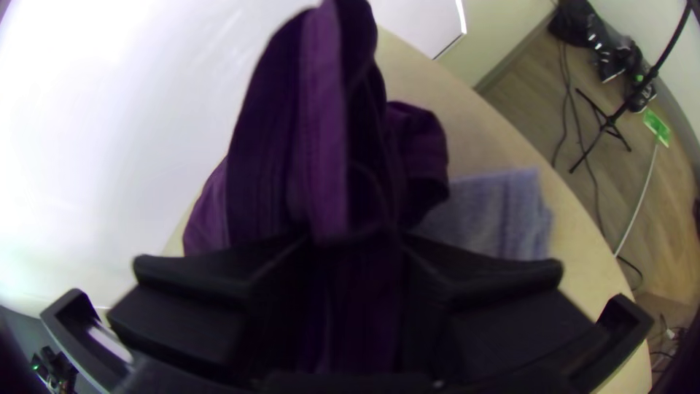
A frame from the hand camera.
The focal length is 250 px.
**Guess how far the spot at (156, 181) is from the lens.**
0.428 m

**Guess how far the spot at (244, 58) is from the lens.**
0.369 m

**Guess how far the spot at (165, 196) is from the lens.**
0.470 m

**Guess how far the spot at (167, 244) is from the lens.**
0.403 m

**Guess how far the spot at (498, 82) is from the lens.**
1.010 m

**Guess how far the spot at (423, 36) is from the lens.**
0.560 m

